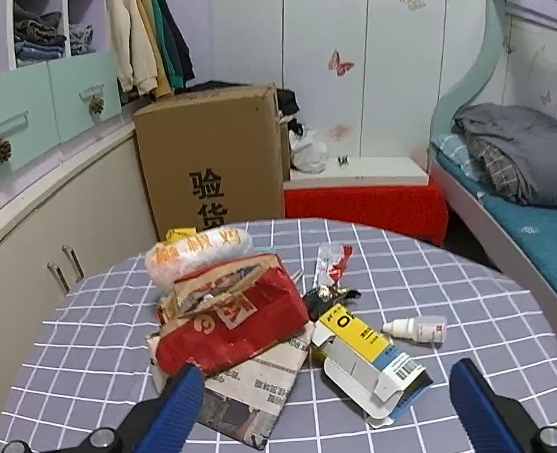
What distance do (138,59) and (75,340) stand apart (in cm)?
105.7

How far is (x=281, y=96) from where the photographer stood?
152.0cm

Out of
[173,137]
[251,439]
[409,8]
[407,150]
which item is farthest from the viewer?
[407,150]

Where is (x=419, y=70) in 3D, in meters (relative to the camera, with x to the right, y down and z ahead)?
(0.679, -0.821, 1.536)

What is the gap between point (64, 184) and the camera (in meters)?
0.704

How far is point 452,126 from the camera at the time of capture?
162.6 cm

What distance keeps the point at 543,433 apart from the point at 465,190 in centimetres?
151.1

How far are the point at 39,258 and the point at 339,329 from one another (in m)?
0.653

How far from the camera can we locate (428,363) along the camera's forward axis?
26.9 centimetres

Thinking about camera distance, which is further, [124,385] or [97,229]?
[97,229]

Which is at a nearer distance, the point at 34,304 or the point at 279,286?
the point at 279,286

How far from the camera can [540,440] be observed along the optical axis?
52mm

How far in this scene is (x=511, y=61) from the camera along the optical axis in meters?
1.421

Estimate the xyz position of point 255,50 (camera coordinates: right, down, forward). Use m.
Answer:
(-0.138, -0.864, 1.545)

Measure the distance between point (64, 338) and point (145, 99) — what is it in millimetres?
1164

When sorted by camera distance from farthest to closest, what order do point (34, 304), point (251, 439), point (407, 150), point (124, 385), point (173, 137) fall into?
point (407, 150) → point (173, 137) → point (34, 304) → point (124, 385) → point (251, 439)

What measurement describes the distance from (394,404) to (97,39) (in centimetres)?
128.5

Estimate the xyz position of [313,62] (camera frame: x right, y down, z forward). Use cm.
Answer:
(14.5, -81.0, 156.9)

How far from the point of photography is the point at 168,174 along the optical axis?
1103 millimetres

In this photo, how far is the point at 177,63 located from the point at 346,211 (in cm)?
98.3

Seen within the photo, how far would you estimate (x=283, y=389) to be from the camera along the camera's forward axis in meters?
0.237

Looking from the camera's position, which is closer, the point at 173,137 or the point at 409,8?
the point at 173,137

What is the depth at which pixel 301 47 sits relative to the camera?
153.2 cm
